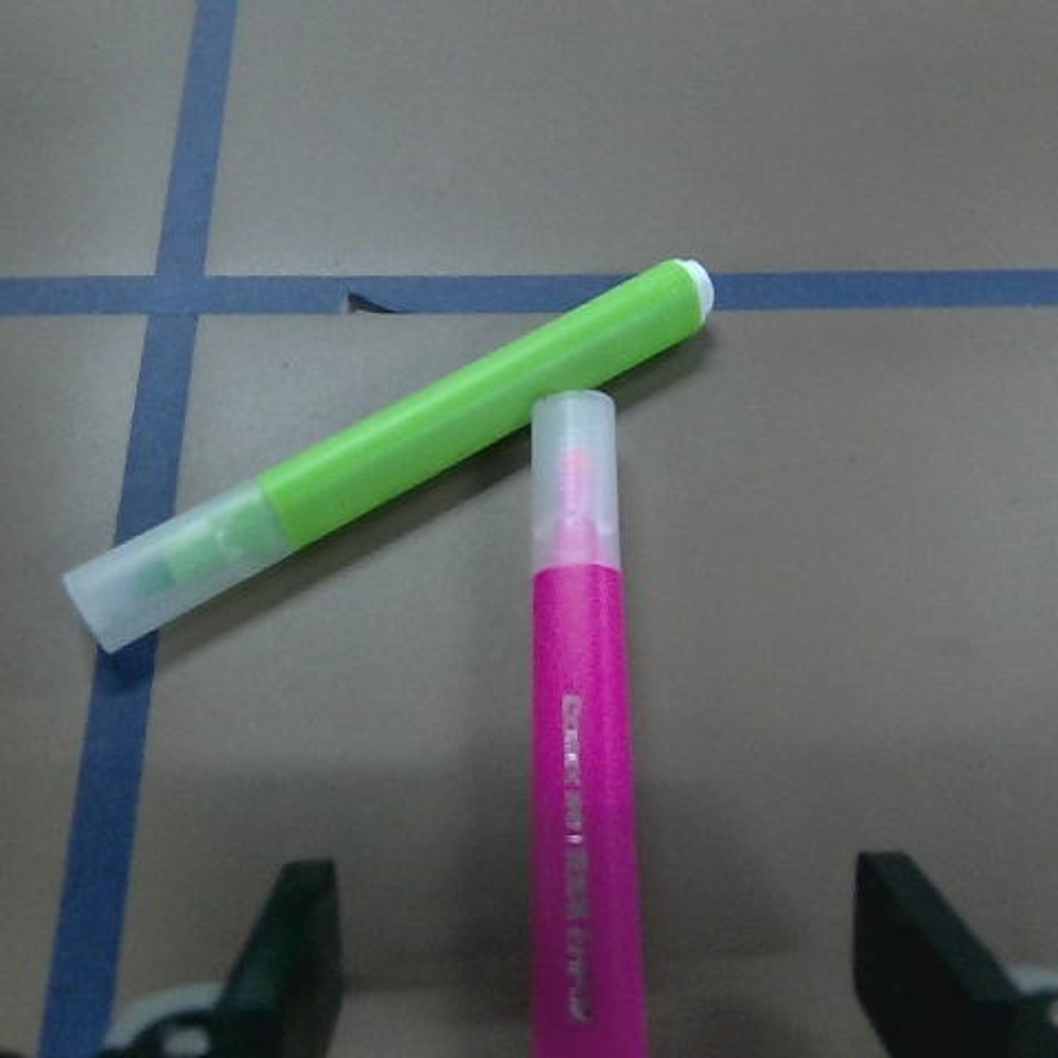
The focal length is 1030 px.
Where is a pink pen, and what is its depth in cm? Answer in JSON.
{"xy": [587, 946], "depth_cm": 14.4}
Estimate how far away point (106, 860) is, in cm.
16.1
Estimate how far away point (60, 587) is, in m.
0.183
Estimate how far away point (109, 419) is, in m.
0.200
